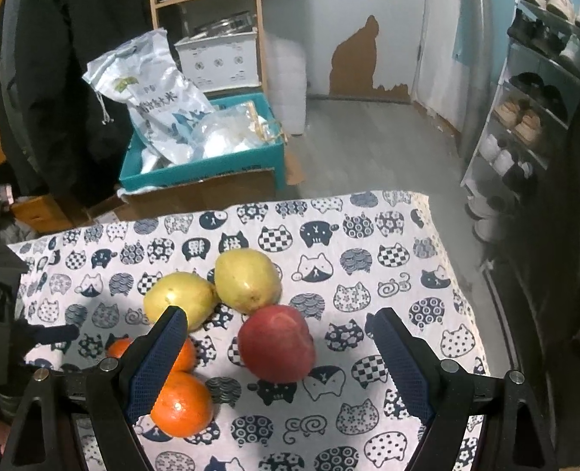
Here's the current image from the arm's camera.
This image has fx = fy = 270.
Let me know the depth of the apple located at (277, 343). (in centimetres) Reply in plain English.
The depth of the apple located at (277, 343) is 20.3 cm.
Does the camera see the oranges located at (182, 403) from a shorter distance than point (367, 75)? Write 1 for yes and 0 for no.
1
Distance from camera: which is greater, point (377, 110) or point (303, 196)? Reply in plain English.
Between point (377, 110) and point (303, 196), the object deeper in the scene is point (377, 110).
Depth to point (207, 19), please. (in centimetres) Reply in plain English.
The range from the camera to point (207, 19) is 67.3 cm.
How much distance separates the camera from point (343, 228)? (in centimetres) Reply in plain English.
In this image, the depth of point (343, 228) is roughly 32.9 cm.
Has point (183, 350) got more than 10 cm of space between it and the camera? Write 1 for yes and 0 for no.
1
